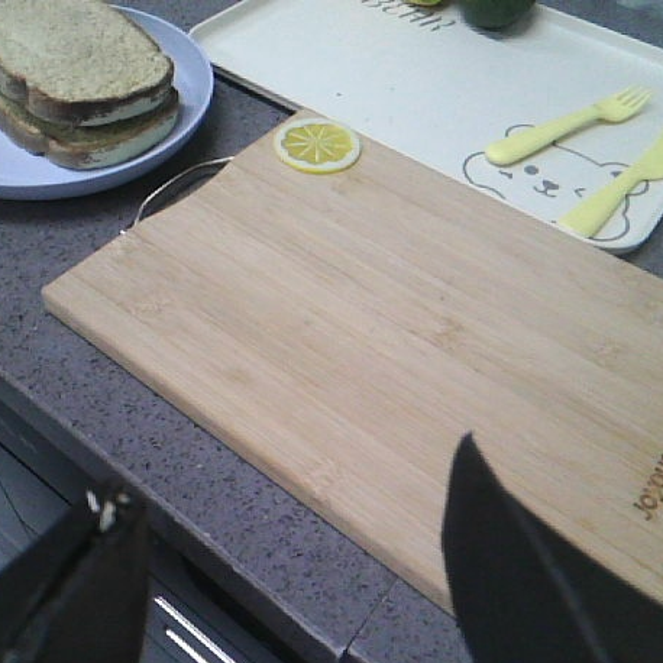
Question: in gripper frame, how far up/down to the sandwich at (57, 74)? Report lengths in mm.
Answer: up: 63 mm

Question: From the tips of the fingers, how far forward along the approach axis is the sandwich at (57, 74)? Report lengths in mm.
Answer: 375 mm

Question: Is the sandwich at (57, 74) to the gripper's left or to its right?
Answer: left

